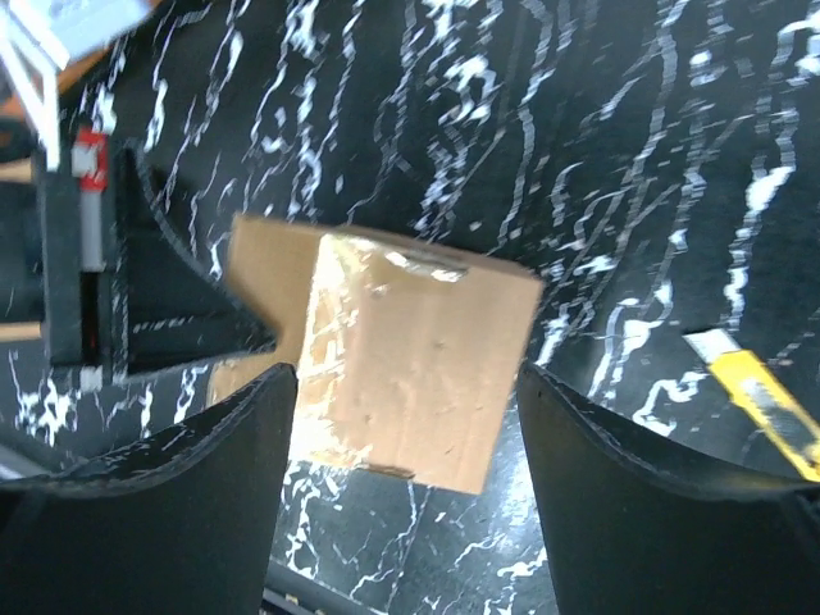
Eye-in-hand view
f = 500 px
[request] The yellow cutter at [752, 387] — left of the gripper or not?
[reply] No
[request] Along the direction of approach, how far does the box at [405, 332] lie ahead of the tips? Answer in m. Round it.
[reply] 0.06
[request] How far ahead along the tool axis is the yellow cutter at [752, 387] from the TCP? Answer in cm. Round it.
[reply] 7
